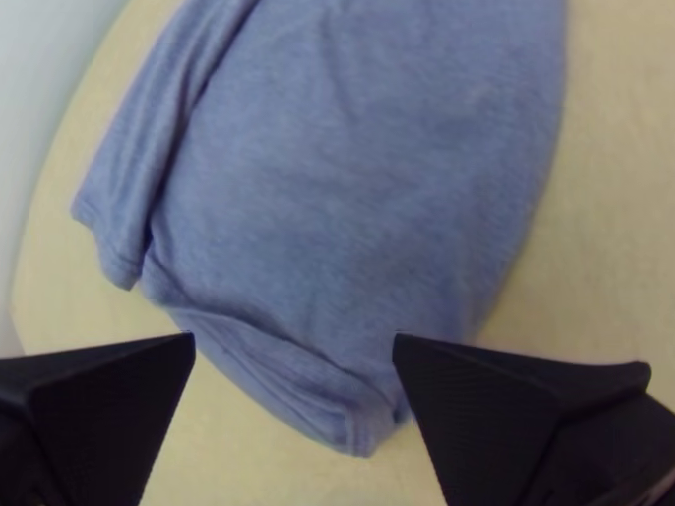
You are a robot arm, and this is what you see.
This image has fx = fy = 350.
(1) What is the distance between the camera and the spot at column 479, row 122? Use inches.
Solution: Close to 6.1 inches.
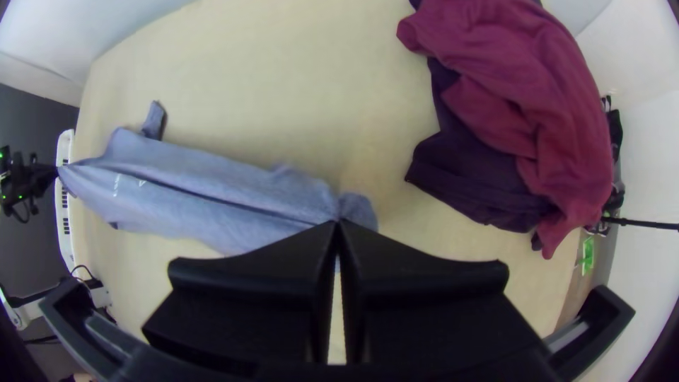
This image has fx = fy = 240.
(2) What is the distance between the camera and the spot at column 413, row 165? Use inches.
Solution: Close to 8.9 inches.
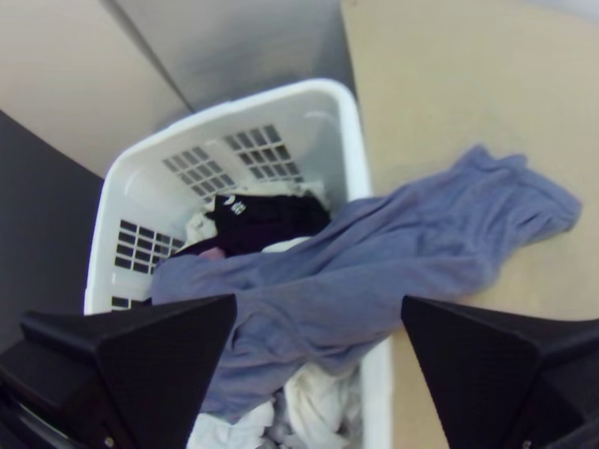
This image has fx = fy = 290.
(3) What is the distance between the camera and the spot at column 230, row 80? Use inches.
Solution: Close to 22.8 inches.
